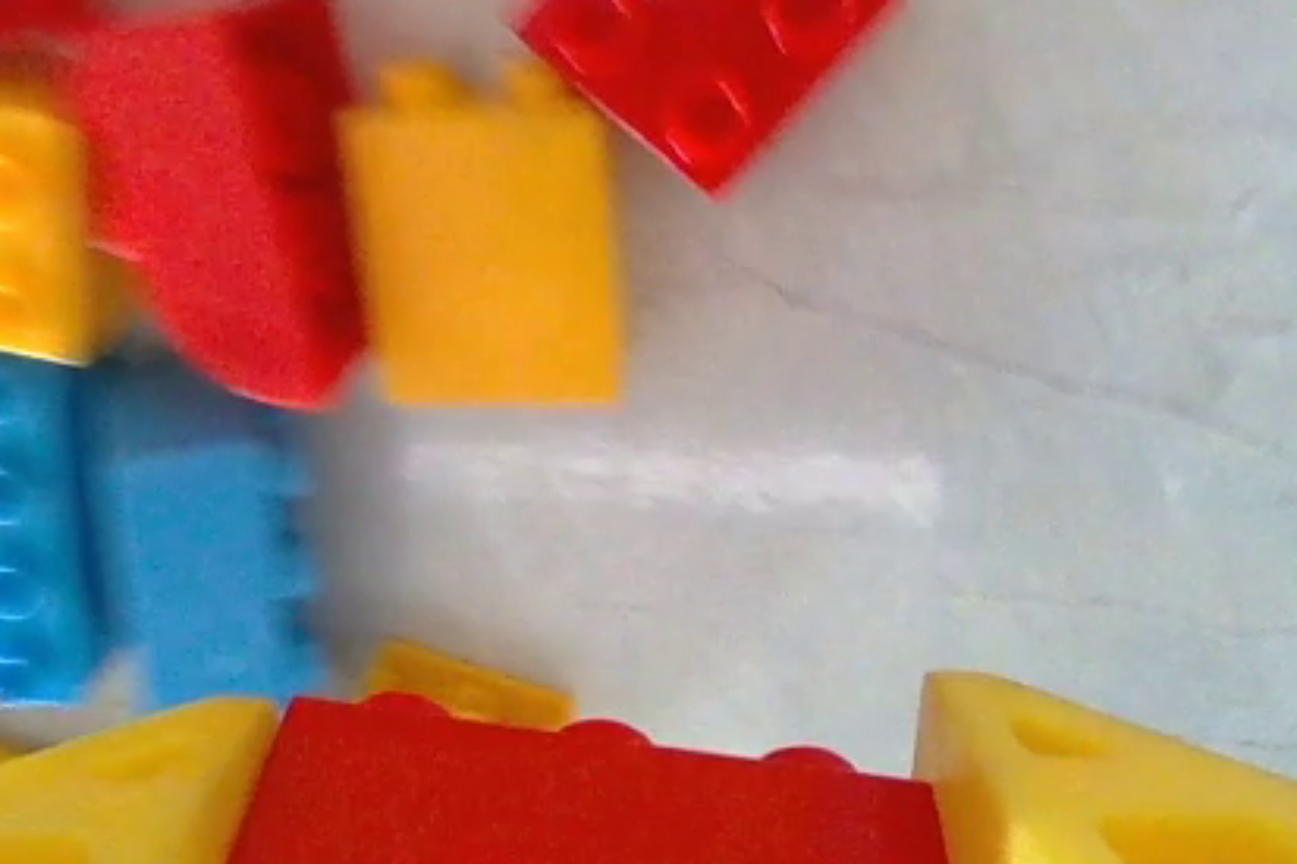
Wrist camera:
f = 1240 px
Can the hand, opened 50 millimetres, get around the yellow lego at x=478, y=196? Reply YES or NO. YES.
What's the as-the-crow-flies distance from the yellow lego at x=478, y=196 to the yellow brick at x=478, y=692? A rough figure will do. 84 millimetres.
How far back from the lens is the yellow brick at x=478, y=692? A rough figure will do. 190 millimetres.
